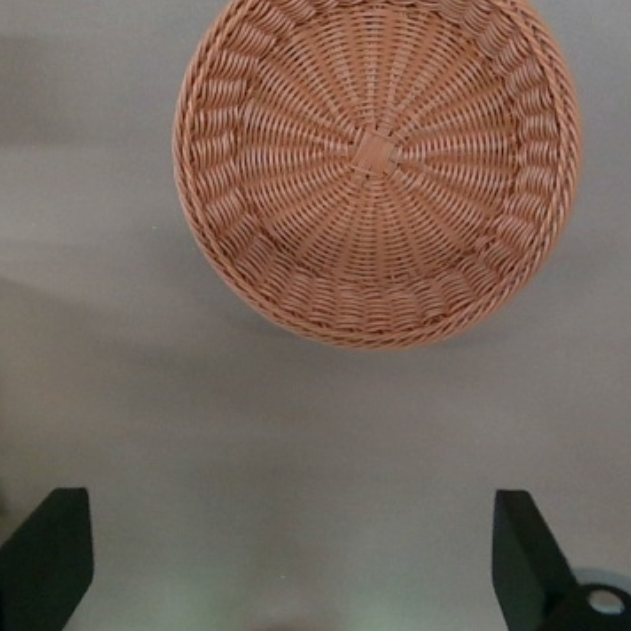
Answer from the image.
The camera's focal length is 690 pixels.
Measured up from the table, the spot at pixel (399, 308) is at three centimetres.
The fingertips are forty-one centimetres off the table.
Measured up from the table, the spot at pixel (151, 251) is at zero centimetres.
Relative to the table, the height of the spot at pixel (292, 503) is zero centimetres.
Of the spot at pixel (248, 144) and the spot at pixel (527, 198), the spot at pixel (527, 198) is higher.
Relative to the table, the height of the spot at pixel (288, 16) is three centimetres.
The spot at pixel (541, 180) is four centimetres above the table.
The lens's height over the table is fifty-five centimetres.
